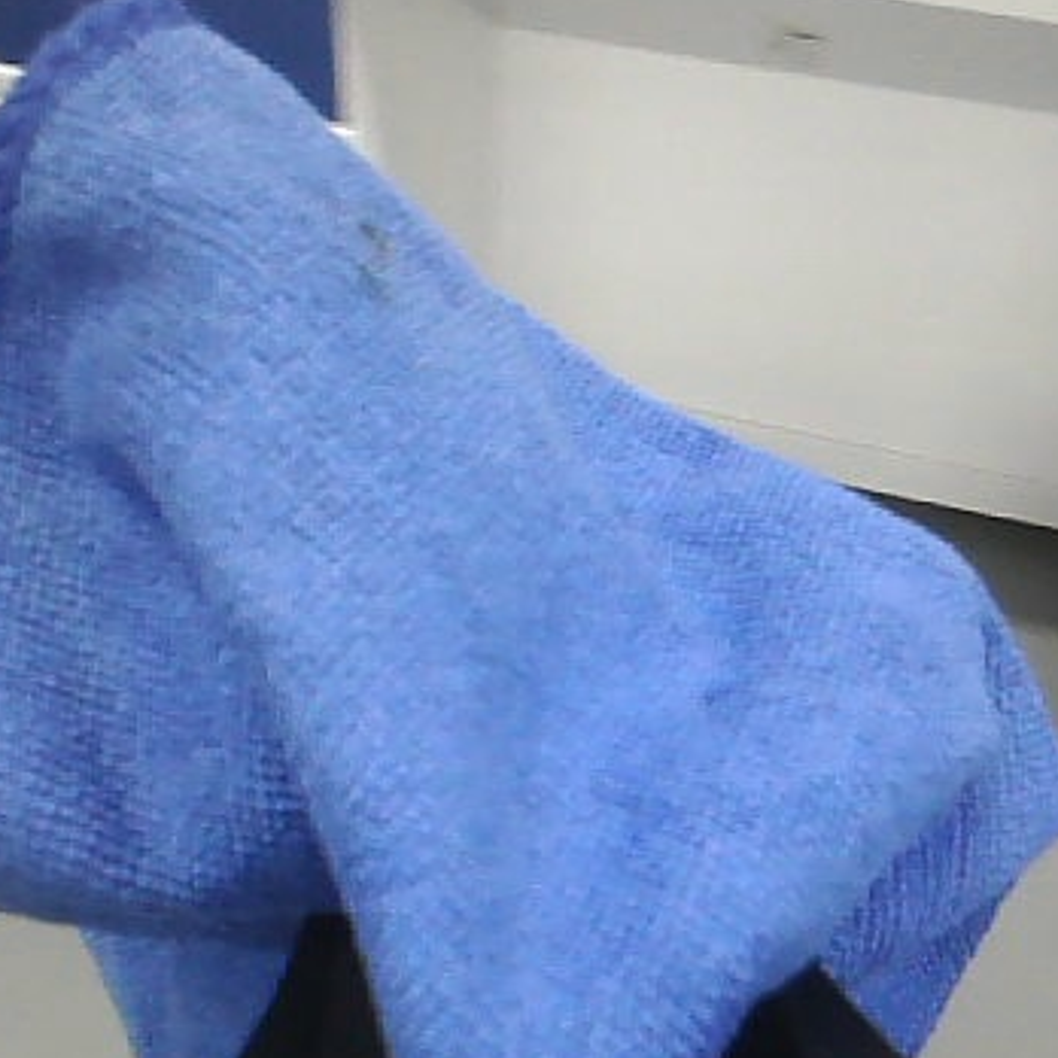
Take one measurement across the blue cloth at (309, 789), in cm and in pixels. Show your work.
Physical span ≈ 7.1 cm
Endpoints: (134, 1040), (603, 370)
Span in the image = √((603 − 134)² + (1040 − 370)²) = 818 px
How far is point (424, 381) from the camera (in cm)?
11.1
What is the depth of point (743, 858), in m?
0.098
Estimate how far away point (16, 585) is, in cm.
10.6
